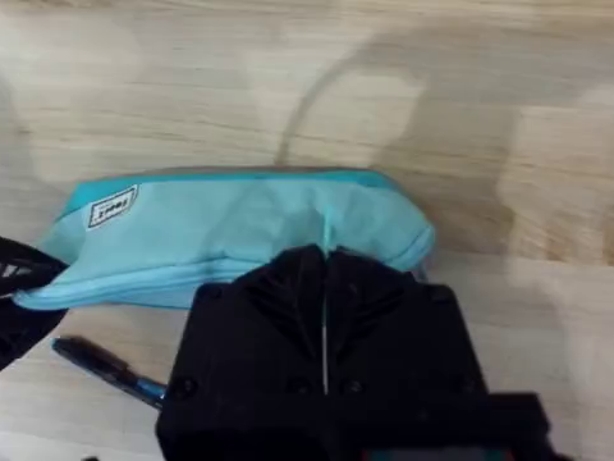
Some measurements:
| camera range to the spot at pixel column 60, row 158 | 0.325 m. |
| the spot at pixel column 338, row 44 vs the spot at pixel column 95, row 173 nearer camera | The spot at pixel column 338, row 44. |
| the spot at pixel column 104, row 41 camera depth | 0.302 m. |
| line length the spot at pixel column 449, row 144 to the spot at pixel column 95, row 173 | 0.235 m. |
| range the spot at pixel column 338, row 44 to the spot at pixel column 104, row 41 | 0.151 m. |
